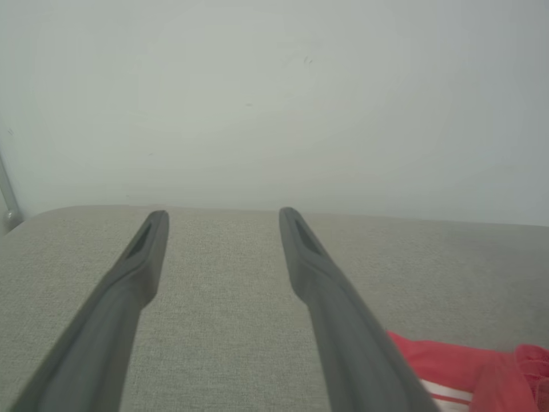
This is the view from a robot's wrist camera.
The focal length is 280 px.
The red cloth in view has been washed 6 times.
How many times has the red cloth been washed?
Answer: 6 times
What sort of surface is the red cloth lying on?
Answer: A grey fabric-like surface
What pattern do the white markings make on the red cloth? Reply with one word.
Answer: Stripes
how far away is the garment near (473, 365) from point (393, 131)
Answer in a sentence.
Answer: In the real scene, point (393, 131) and the garment near (473, 365) are separated by 47.9 centimeters, point to point.
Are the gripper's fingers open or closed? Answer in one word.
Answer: Open
